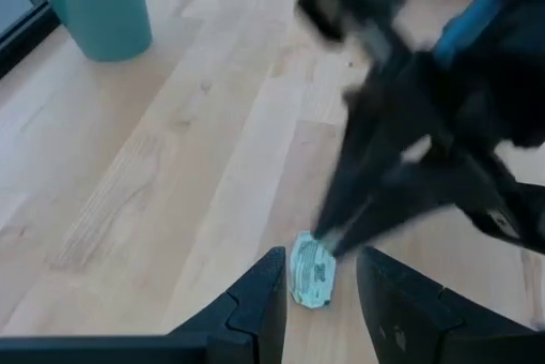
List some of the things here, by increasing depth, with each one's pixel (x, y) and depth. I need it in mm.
1. small white packet: [312, 268], 224 mm
2. teal cup: [104, 30], 322 mm

